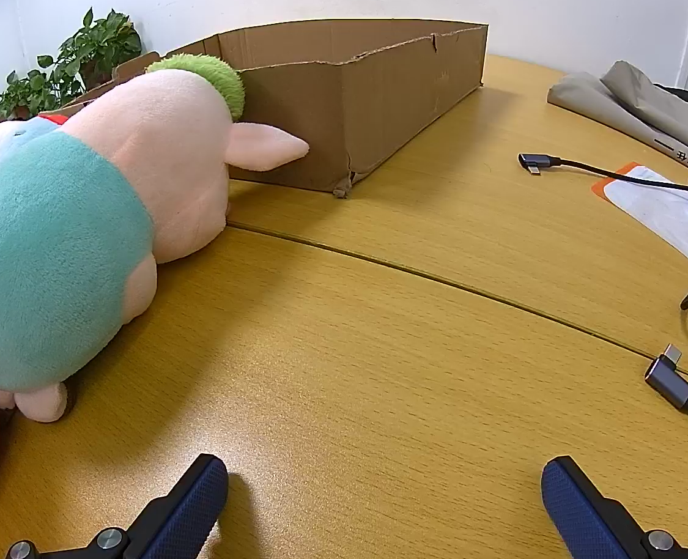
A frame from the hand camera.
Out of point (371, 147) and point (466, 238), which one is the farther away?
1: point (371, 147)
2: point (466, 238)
1: point (371, 147)

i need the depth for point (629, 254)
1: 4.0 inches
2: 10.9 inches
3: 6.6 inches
3: 6.6 inches

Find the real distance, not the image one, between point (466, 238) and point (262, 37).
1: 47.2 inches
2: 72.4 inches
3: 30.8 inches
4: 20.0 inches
4: 20.0 inches

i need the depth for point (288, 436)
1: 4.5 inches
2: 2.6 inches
1: 4.5 inches

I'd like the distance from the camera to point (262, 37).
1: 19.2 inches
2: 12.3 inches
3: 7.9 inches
1: 19.2 inches

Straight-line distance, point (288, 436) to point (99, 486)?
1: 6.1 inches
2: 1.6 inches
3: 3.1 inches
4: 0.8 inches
3: 3.1 inches

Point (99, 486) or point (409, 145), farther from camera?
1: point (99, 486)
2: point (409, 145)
2: point (409, 145)

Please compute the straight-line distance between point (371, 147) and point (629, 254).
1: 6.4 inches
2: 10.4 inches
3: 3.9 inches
1: 6.4 inches

